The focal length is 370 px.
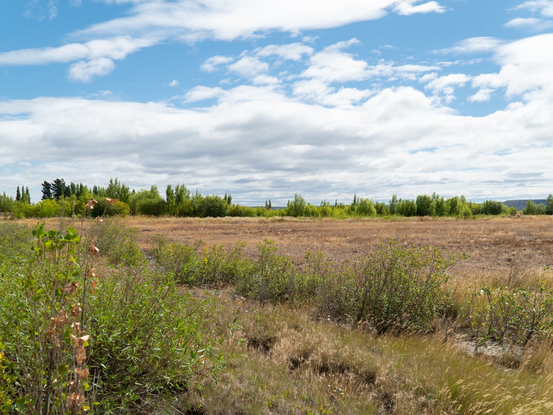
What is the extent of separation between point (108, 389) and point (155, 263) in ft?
25.6

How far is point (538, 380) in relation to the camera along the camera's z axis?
4327mm

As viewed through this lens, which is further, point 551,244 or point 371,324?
point 551,244

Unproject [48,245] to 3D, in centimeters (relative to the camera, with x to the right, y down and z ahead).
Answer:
(-121, 20, 197)

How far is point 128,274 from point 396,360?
335 centimetres

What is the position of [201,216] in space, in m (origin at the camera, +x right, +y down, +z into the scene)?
(-13.74, 1.76, 67.65)

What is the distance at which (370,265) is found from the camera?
700cm

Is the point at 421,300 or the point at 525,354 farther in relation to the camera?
the point at 421,300

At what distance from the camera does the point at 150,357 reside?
346 cm

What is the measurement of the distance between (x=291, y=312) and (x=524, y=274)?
21.3ft

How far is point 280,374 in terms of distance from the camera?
4.15 meters

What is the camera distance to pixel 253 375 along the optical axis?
403 centimetres

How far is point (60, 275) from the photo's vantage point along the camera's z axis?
7.22 feet

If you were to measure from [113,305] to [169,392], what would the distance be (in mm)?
1005

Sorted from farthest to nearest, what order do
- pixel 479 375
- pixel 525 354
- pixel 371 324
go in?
pixel 371 324
pixel 525 354
pixel 479 375

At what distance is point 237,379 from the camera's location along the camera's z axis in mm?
3971

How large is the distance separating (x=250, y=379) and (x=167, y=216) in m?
61.2

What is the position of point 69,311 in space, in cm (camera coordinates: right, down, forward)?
(-135, 68, 241)

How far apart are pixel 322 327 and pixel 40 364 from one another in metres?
4.09

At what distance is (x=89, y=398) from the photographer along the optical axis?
309 centimetres

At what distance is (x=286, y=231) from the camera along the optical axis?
3294 cm

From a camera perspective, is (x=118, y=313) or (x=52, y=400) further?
(x=118, y=313)

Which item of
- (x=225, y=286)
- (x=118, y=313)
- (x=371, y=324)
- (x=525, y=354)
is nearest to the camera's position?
(x=118, y=313)
